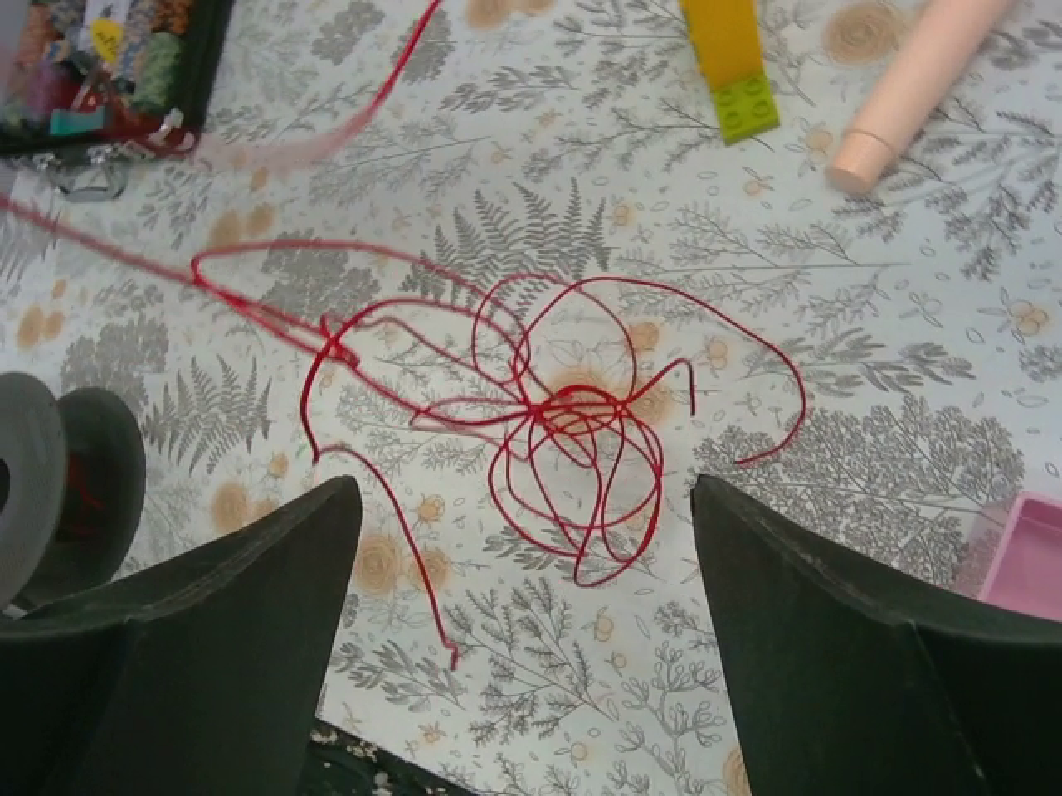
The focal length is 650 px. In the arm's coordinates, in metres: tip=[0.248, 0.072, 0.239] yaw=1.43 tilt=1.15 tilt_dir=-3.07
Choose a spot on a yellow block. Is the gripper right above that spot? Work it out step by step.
Yellow block: at (724, 33)
Spot straight below the gripper: (707, 530)
Error right in the picture ≈ 0.035 m
Error up in the picture ≈ 0.255 m
Picture right, in the arm's axes = (cos(yaw), sin(yaw)) = (cos(1.43), sin(1.43)) = (0.140, 0.990)
Picture up, in the arm's axes = (-sin(yaw), cos(yaw)) = (-0.990, 0.140)
Move = error right · picture right + error up · picture up = 0.035 · (0.140, 0.990) + 0.255 · (-0.990, 0.140) = (-0.248, 0.070) m
New position = tip + move = (0.248, 0.072) + (-0.248, 0.070) = (0.000, 0.142) m
Distance to move = √((-0.248)² + 0.070²) = 0.258 m
Lined up (within 0.02 m)? 0.258 ≥ 0.02, so no
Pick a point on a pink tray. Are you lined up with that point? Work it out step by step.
Pink tray: at (1023, 581)
Spot straight below the gripper: (707, 530)
Error right in the picture ≈ 0.137 m
Error up in the picture ≈ -0.025 m
Picture right, in the arm's axes = (cos(yaw), sin(yaw)) = (cos(1.43), sin(1.43)) = (0.140, 0.990)
Picture up, in the arm's axes = (-sin(yaw), cos(yaw)) = (-0.990, 0.140)
Move = error right · picture right + error up · picture up = 0.137 · (0.140, 0.990) + (-0.025) · (-0.990, 0.140) = (0.044, 0.132) m
New position = tip + move = (0.248, 0.072) + (0.044, 0.132) = (0.292, 0.204) m
Distance to move = √(0.044² + 0.132²) = 0.139 m
Lined up (within 0.02 m)? 0.139 ≥ 0.02, so no
